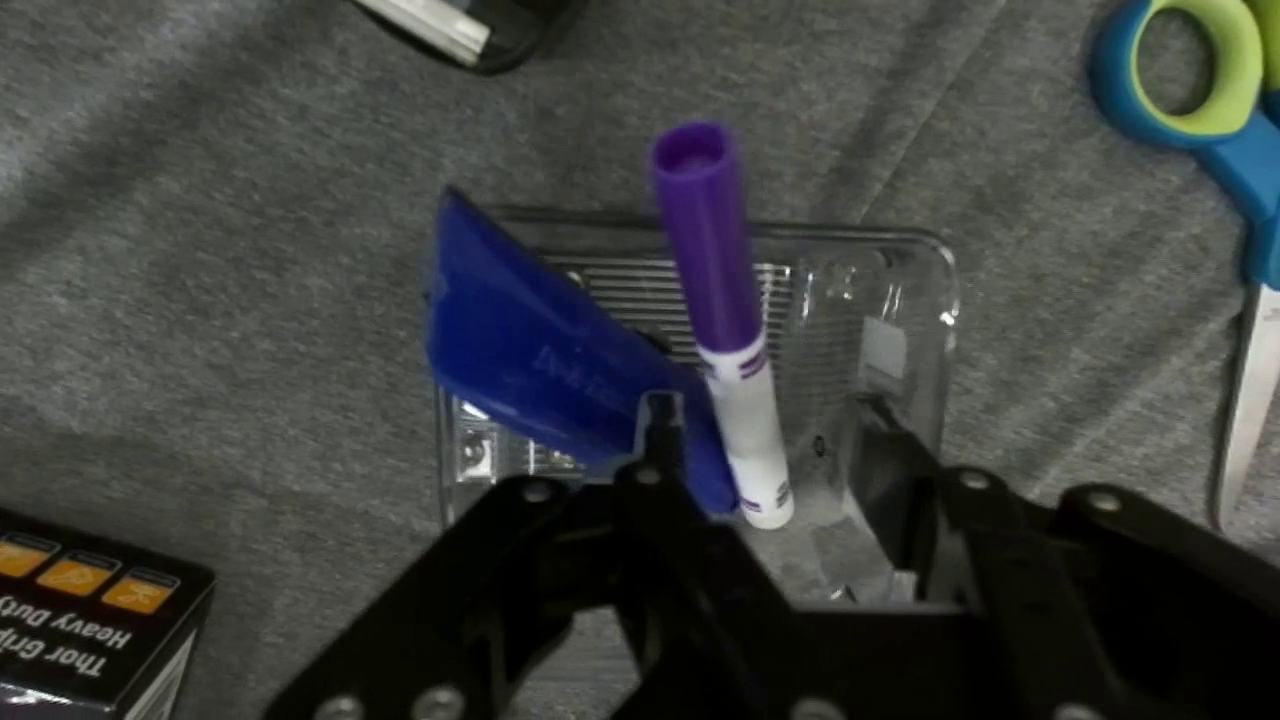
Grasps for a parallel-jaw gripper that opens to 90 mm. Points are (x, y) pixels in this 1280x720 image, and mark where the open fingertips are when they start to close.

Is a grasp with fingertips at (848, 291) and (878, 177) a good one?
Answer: Yes

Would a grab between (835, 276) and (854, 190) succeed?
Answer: Yes

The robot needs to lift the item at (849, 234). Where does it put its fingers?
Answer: [[859, 289], [870, 179]]

